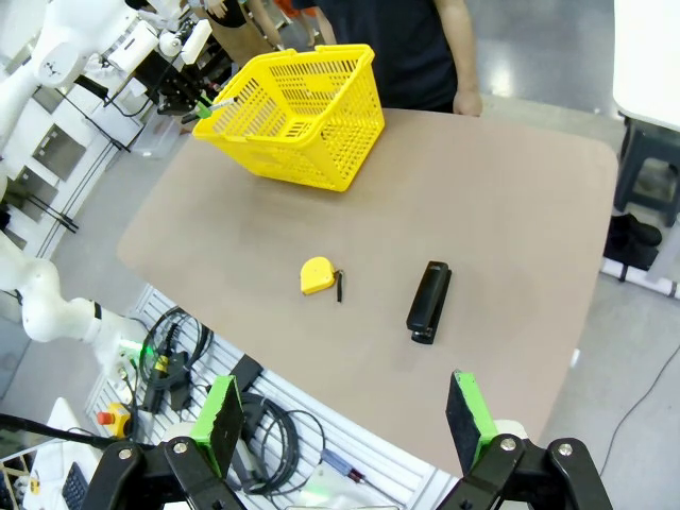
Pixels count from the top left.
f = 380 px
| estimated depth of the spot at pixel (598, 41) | 179 centimeters. |
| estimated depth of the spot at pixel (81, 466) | 83 centimeters. |
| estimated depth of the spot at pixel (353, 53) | 65 centimeters. |
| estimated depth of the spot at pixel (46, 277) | 73 centimeters. |
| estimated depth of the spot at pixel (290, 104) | 88 centimeters. |
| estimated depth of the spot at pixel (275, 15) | 288 centimeters. |
